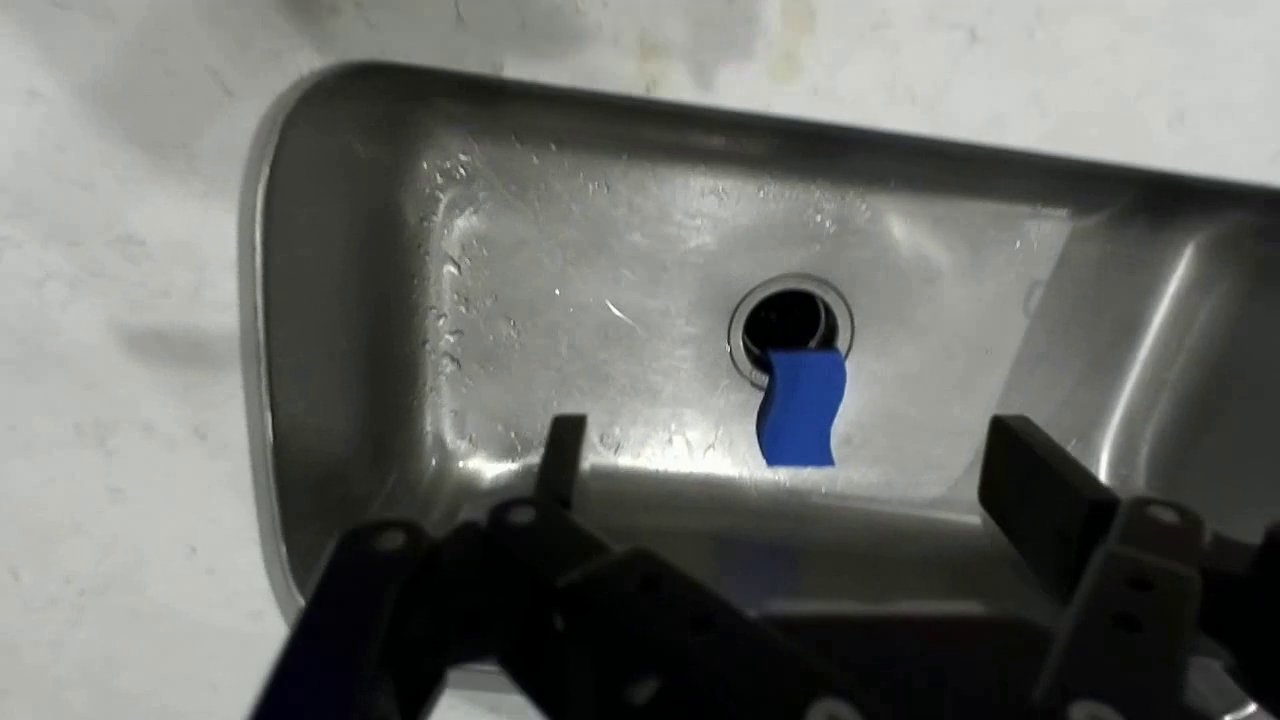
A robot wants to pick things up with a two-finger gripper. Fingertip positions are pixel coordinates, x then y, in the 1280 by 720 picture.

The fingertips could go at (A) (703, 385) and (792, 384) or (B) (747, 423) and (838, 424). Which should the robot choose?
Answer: B

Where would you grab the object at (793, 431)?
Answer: [[753, 407], [845, 402]]

